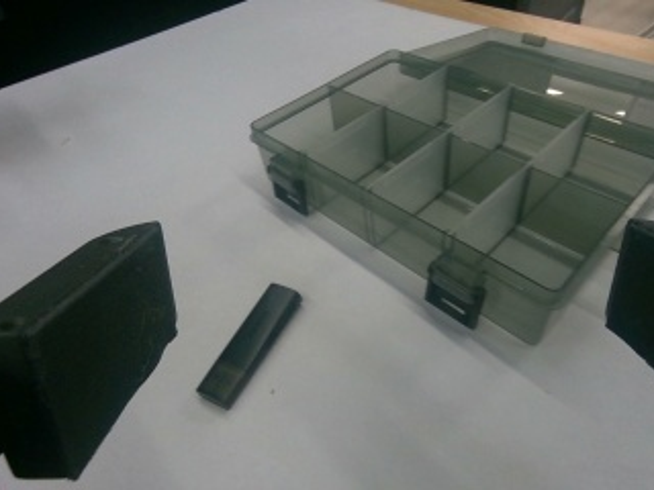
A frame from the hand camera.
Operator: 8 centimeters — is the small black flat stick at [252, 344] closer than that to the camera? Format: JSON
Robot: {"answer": false}
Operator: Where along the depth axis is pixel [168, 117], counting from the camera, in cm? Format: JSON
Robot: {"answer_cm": 37.5}
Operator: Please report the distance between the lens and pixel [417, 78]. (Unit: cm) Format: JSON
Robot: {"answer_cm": 31.5}
